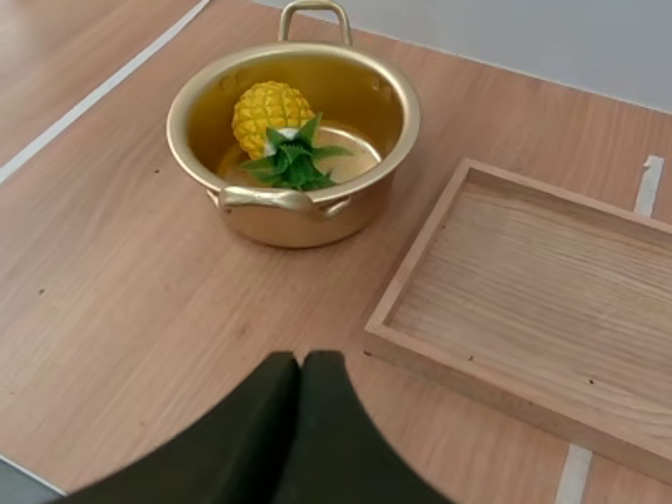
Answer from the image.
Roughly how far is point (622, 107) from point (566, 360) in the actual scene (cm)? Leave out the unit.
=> 26.0
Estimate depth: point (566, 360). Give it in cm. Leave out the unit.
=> 37.0
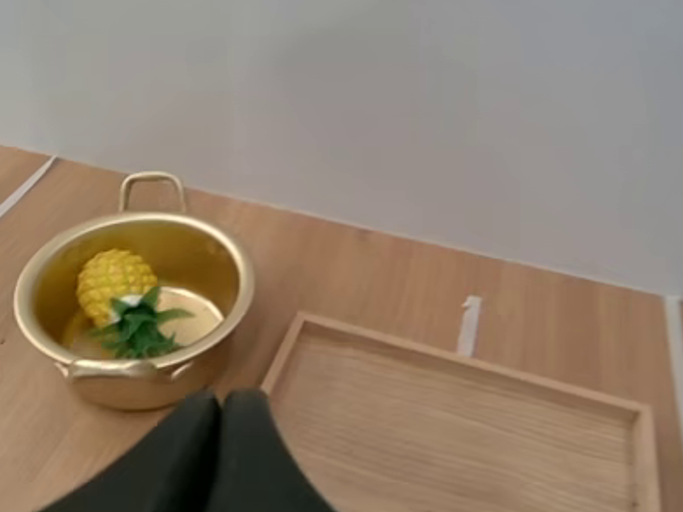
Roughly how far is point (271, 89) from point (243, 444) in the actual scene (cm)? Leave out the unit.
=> 50.2
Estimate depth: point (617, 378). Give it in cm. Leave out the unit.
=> 55.3
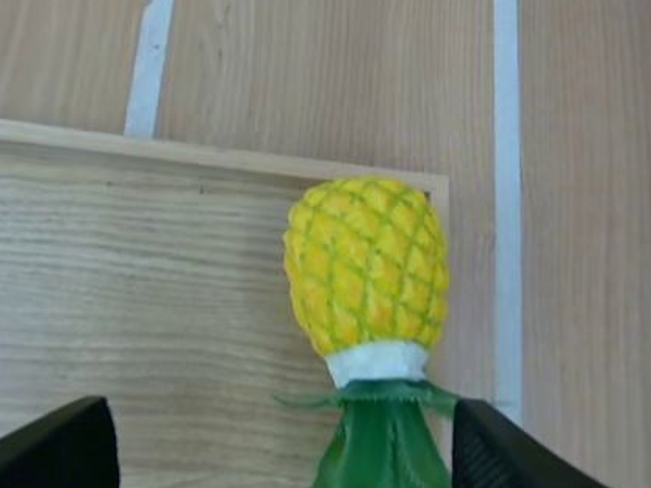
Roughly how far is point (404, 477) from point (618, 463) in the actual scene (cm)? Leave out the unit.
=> 12.3
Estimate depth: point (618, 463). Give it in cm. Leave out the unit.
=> 25.0
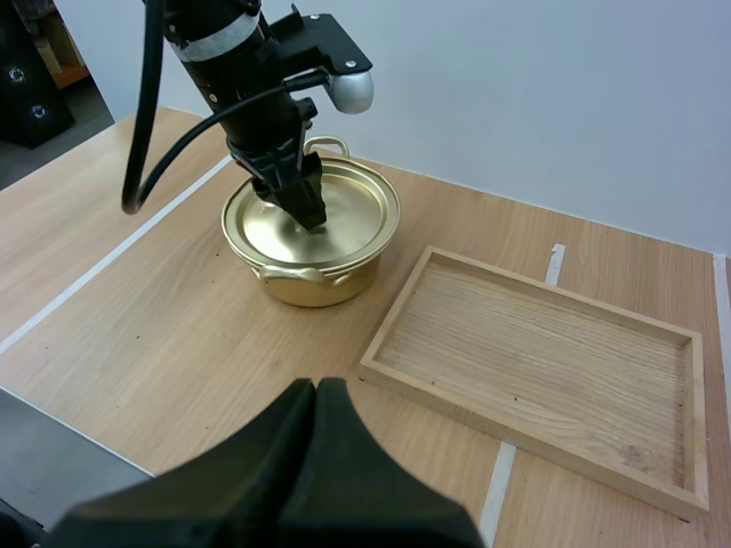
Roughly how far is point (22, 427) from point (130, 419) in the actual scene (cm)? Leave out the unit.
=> 96.1
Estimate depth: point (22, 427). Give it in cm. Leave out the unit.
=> 104.4
